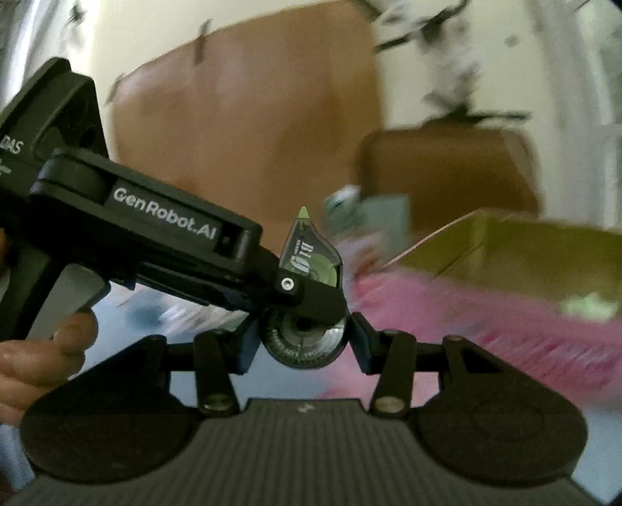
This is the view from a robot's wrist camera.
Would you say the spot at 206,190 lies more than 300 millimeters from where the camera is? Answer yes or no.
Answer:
Yes.
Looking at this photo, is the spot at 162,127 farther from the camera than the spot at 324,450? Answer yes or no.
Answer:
Yes.
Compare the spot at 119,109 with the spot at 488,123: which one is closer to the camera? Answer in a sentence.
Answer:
Weighing the spot at 119,109 against the spot at 488,123 for camera distance, the nearer is the spot at 488,123.
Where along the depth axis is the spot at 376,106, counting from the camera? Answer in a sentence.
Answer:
The spot at 376,106 is at a depth of 477 millimeters.
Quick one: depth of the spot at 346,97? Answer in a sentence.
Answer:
The spot at 346,97 is at a depth of 483 millimeters.
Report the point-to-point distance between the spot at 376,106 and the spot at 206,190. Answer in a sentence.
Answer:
The spot at 376,106 and the spot at 206,190 sit about 411 millimeters from each other.
